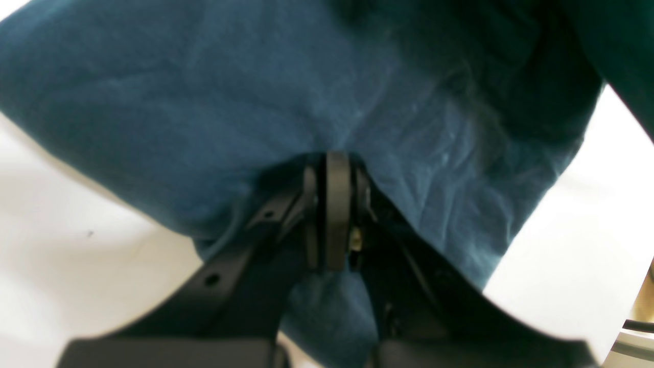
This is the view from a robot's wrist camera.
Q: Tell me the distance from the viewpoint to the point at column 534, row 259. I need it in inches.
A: About 6.2 in
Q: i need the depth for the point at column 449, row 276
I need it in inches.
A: About 2.5 in
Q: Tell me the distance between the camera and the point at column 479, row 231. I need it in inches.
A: About 5.5 in
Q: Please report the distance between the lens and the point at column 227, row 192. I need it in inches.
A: About 4.2 in
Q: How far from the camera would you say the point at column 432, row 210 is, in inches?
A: About 5.3 in
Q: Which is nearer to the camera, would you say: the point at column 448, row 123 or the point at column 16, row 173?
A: The point at column 16, row 173
